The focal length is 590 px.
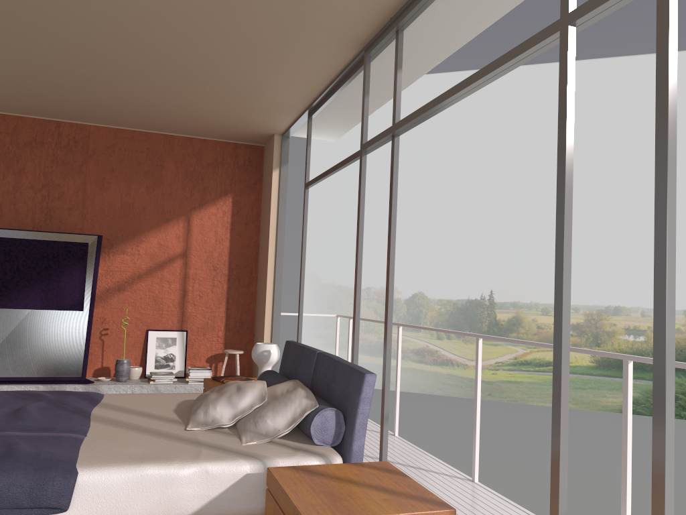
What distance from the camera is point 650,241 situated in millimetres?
20675

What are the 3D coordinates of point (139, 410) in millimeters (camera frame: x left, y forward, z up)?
(1223, 3573, -921)

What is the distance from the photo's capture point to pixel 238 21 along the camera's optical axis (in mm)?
4081

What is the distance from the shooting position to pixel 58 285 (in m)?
6.25

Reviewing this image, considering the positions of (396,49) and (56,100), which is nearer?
(396,49)

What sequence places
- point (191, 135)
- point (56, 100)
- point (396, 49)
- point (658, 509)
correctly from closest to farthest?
point (658, 509) → point (396, 49) → point (56, 100) → point (191, 135)

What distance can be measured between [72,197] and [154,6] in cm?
348

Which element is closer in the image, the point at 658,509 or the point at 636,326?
the point at 658,509

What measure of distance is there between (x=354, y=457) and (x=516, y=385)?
20.4m

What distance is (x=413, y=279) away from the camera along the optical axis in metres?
23.5

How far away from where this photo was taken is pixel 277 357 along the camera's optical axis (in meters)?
4.67

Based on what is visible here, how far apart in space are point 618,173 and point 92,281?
64.6 feet

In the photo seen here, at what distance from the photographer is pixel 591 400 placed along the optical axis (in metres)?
20.9

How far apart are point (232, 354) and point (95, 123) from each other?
10.3 feet

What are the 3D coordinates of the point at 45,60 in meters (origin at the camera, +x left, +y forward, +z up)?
(2.47, 4.95, 1.64)

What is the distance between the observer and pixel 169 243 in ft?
23.1

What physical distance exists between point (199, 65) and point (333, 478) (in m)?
3.70

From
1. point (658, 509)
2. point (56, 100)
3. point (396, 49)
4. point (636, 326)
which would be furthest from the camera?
point (636, 326)

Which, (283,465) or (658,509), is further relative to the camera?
(283,465)

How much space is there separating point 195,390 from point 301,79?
3.52m

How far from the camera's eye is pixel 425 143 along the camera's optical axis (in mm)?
23795

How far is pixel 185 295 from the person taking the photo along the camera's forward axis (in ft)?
23.2

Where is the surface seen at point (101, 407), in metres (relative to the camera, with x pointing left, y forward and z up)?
(1.47, 3.62, -0.91)
